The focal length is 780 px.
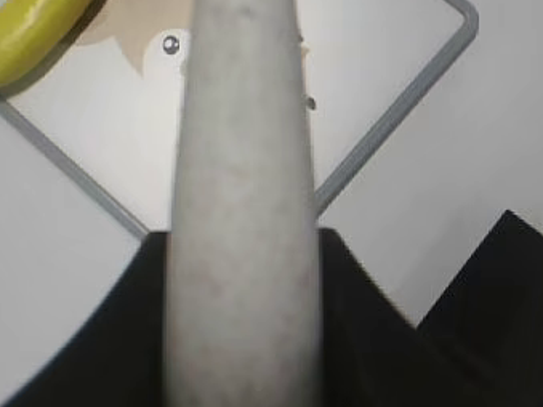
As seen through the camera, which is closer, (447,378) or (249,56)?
(447,378)

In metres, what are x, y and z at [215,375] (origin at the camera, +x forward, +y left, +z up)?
(0.089, 0.006, -0.019)

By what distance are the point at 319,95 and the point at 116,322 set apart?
0.36m

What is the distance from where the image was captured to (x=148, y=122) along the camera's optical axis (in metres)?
0.45

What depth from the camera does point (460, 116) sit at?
44.2 centimetres

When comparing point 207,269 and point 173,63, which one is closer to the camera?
point 207,269

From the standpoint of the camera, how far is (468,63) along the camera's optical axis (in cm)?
44.3

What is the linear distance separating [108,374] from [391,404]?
1.11 inches

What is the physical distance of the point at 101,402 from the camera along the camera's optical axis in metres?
0.08

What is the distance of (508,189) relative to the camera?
0.44m

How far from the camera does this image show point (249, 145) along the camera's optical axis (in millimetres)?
101

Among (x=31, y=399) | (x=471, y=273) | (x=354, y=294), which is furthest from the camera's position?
(x=471, y=273)

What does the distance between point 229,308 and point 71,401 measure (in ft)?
0.07

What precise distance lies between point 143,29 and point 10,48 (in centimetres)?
7.5

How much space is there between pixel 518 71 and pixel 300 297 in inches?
15.01

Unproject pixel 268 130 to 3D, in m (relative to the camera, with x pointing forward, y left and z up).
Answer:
(0.103, 0.000, 0.010)

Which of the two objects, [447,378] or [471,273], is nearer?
[447,378]

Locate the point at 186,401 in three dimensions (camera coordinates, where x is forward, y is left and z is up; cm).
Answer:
(9.0, 0.9, -2.2)

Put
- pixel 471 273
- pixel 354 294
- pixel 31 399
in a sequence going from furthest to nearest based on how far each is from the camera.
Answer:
pixel 471 273, pixel 354 294, pixel 31 399

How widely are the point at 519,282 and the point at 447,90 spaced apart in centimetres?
11.1

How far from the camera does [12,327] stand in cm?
44.9

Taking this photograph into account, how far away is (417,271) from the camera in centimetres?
44.0

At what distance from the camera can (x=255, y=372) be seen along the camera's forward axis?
0.09 m
